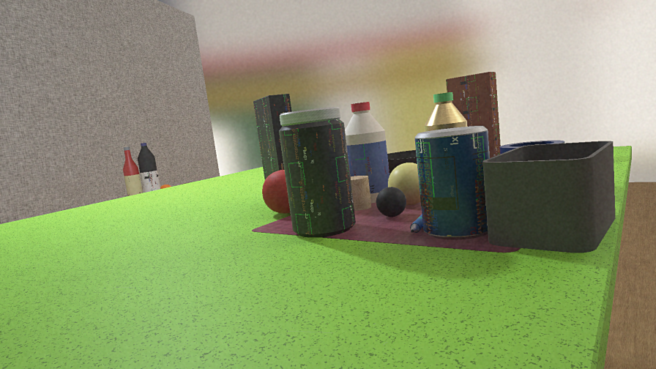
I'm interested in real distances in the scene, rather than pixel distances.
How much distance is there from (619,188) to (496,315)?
41.6 centimetres

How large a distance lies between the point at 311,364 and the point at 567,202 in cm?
25.2

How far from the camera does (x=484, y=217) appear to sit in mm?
429

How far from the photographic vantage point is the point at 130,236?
65.7 centimetres

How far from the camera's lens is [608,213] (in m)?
0.40

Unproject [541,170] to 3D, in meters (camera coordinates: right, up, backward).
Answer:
(0.181, 0.012, -0.362)

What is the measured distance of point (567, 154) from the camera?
1.536ft

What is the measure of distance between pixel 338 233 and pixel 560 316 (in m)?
0.28

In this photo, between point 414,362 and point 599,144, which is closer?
point 414,362

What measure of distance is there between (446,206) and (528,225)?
0.257ft

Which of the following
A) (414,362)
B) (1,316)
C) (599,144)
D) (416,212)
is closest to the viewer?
(414,362)

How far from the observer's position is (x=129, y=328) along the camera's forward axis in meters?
0.32

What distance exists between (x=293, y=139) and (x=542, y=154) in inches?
11.22

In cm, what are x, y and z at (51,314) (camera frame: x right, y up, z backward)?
(-23.9, -11.3, -36.9)

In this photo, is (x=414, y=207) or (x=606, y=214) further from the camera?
(x=414, y=207)

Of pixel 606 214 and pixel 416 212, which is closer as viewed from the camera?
pixel 606 214

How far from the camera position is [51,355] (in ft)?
0.96

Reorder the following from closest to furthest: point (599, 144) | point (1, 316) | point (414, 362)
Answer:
point (414, 362)
point (1, 316)
point (599, 144)

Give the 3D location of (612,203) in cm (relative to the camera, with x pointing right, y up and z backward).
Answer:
(28.3, -1.9, -42.4)

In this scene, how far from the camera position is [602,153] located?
0.38 metres

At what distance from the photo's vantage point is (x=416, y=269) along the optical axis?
0.37m

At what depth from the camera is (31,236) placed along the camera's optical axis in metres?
0.76

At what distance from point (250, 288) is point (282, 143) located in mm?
198
